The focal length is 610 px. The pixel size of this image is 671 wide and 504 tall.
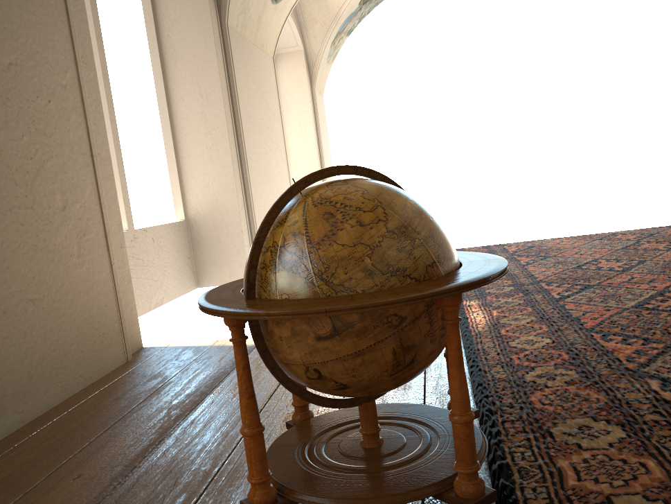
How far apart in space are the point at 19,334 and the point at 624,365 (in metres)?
4.07

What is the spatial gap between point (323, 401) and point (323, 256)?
67 cm

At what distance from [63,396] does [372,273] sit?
11.7ft

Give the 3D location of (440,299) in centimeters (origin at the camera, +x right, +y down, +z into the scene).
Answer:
(36, 16, 212)

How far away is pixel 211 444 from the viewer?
3.48 metres

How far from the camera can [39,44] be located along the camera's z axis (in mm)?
4935

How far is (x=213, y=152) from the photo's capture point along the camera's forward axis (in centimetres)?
982

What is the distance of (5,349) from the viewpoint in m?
4.15

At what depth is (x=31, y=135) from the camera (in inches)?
185

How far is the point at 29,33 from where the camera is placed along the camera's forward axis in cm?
482

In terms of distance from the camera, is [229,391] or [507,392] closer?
[507,392]

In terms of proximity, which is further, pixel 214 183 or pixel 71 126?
pixel 214 183

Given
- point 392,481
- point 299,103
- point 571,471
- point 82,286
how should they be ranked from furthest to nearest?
1. point 299,103
2. point 82,286
3. point 571,471
4. point 392,481

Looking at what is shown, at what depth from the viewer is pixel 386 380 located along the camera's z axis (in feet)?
7.58

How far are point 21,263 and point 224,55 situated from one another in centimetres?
640

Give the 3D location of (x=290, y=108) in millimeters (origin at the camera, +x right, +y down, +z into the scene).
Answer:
(-1275, -4055, 17427)

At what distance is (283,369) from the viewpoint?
242cm

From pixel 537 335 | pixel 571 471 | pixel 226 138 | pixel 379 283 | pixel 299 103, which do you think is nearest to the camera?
pixel 379 283

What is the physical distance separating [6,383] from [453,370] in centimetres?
332

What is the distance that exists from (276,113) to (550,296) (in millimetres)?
8181

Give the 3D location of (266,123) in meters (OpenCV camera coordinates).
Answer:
(-1.33, -2.47, 11.82)

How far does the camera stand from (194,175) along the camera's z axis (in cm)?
992

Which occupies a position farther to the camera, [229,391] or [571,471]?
[229,391]
